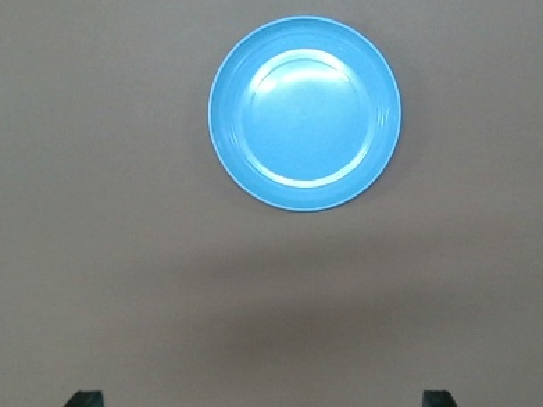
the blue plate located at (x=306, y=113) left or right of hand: right
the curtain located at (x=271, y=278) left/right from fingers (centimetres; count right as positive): not in the image
